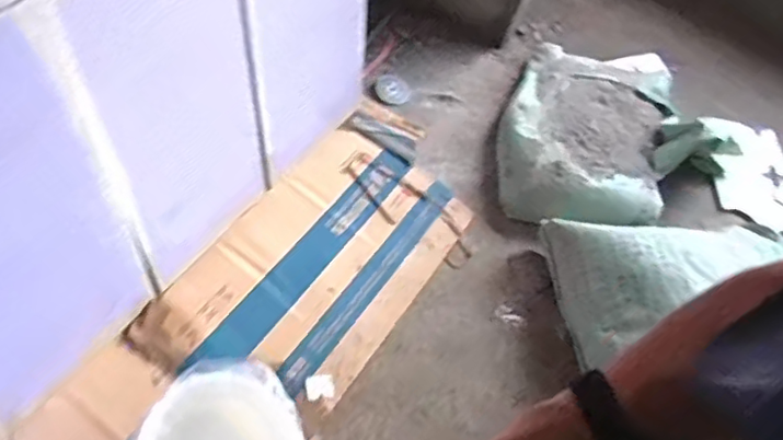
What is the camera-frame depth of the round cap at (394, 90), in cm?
196.0
